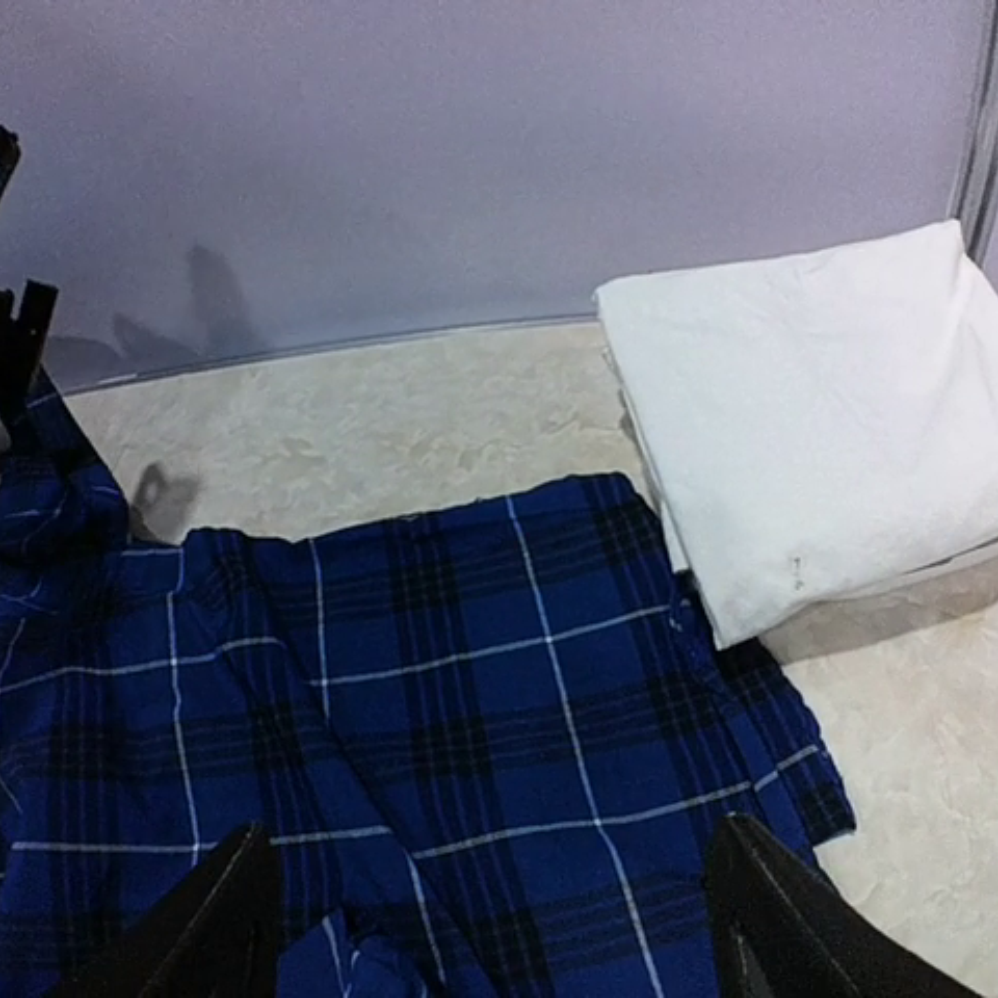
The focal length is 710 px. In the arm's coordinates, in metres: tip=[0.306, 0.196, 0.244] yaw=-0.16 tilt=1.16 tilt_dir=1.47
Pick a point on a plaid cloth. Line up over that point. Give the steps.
Plaid cloth: at (487, 732)
Spot straight below the gripper: (567, 961)
Gap right in the image ≈ -0.033 m
Gap up in the image ≈ 0.118 m
Image right, in the arm's axes = (cos(yaw), sin(yaw)) = (cos(-0.16), sin(-0.16)) = (0.987, -0.159)
Image up, in the arm's axes = (-sin(yaw), cos(yaw)) = (0.159, 0.987)
Move = gap right × image right + gap up × image up = -0.033 × (0.987, -0.159) + 0.118 × (0.159, 0.987) = (-0.014, 0.122) m
Goal = tip + move = (0.306, 0.196) + (-0.014, 0.122) = (0.292, 0.318) m
Length of the move = √((-0.014)² + 0.122²) = 0.123 m
Already lined up (within 0.02 m)? 0.123 ≥ 0.02, so no
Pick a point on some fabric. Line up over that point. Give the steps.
Fabric: at (851, 421)
Spot straight below the gripper: (567, 961)
Gap right in the image ≈ 0.175 m
Gap up in the image ≈ 0.231 m
Image right, in the arm's axes = (cos(yaw), sin(yaw)) = (cos(-0.16), sin(-0.16)) = (0.987, -0.159)
Image up, in the arm's axes = (-sin(yaw), cos(yaw)) = (0.159, 0.987)
Move = gap right × image right + gap up × image up = 0.175 × (0.987, -0.159) + 0.231 × (0.159, 0.987) = (0.209, 0.200) m
Goal = tip + move = (0.306, 0.196) + (0.209, 0.200) = (0.515, 0.396) m
Length of the move = √(0.209² + 0.200²) = 0.289 m
Already lined up (within 0.02 m)? 0.289 ≥ 0.02, so no
